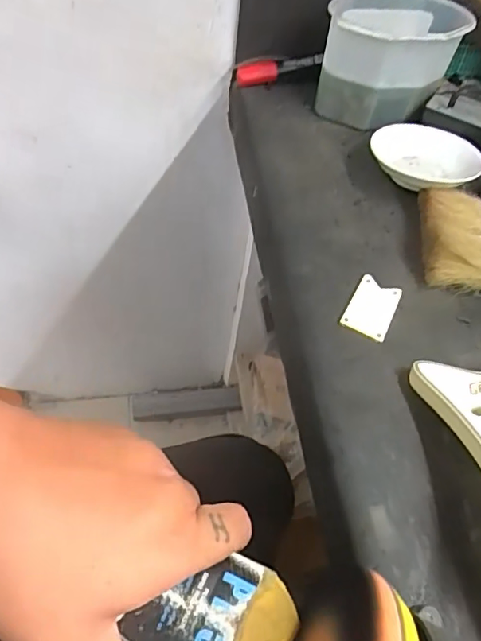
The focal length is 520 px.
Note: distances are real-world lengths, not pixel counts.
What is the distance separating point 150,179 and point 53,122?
0.135 m

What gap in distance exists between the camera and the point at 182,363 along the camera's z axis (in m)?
1.040

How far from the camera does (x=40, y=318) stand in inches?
34.63

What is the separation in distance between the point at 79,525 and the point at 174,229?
60.2 cm

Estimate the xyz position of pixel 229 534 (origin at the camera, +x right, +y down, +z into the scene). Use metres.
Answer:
(-0.005, 0.106, 0.254)

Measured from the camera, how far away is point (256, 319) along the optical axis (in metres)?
0.893

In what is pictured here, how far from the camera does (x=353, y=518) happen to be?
326 mm

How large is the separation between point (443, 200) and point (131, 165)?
389 mm

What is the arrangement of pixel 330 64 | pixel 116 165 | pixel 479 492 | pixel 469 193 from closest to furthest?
pixel 479 492, pixel 469 193, pixel 330 64, pixel 116 165

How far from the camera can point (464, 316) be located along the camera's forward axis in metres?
0.416

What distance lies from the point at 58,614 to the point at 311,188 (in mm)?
382

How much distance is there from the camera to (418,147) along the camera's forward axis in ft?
1.687

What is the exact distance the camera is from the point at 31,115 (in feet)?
1.950

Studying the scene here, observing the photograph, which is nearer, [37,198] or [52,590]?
[52,590]

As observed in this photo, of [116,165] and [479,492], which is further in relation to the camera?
[116,165]

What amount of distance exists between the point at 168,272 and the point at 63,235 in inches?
6.85

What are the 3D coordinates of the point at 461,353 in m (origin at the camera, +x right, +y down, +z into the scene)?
(0.168, 0.025, 0.392)

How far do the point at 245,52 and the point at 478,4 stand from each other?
23.8 centimetres

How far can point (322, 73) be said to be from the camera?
53.5 centimetres

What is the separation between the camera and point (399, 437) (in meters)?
0.357

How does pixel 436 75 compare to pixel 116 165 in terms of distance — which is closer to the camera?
pixel 436 75

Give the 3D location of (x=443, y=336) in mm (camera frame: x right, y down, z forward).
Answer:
(157, 13, 398)

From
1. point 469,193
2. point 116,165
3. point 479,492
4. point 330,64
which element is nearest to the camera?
point 479,492
